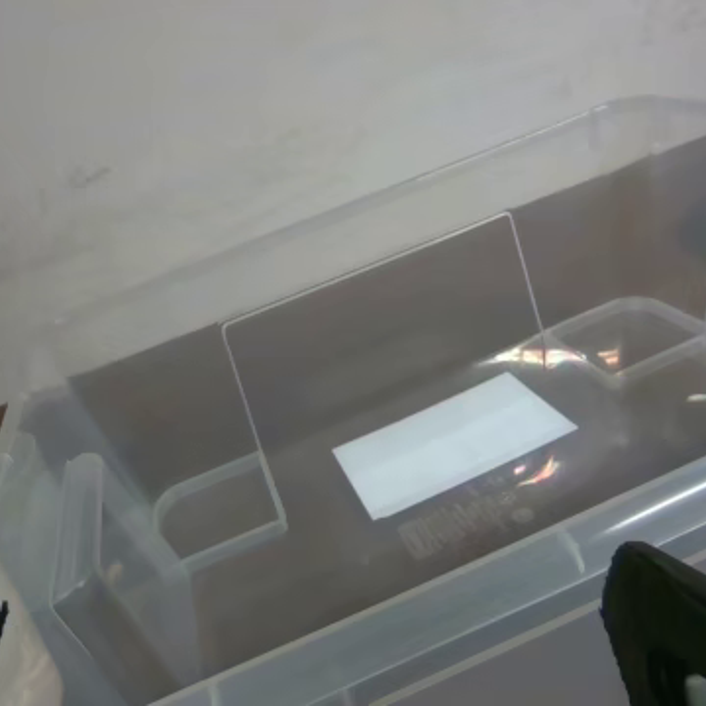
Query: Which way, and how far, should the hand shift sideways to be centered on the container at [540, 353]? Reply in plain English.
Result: For the container at [540, 353]: 15.3 centimetres right.
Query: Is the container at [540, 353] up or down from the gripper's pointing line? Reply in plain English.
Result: You'd move down.
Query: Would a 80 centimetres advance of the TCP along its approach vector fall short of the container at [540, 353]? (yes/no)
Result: no
